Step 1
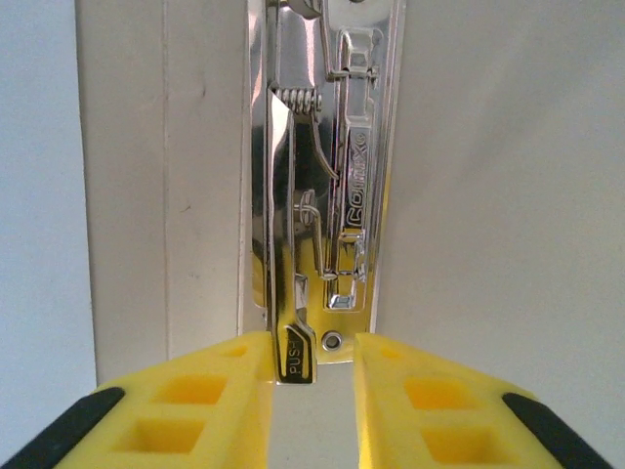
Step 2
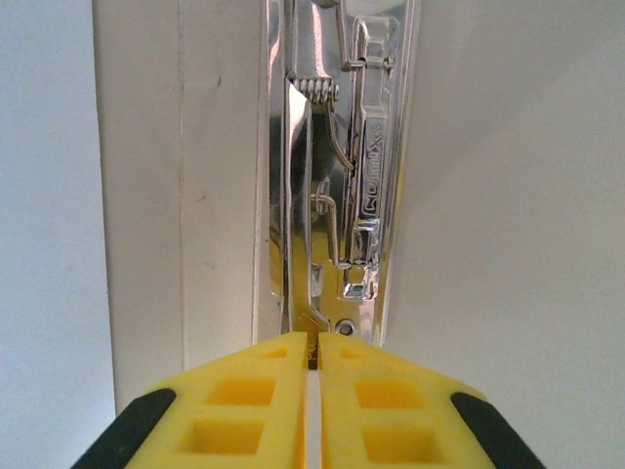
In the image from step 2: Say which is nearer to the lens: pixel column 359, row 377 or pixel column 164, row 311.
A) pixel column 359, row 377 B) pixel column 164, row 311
A
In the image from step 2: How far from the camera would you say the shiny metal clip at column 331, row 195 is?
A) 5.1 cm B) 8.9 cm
B
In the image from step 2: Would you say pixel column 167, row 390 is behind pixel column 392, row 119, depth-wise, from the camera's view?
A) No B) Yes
A
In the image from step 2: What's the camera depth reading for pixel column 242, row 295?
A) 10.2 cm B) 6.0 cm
A
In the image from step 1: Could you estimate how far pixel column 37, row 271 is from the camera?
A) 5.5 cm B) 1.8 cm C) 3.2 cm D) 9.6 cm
D
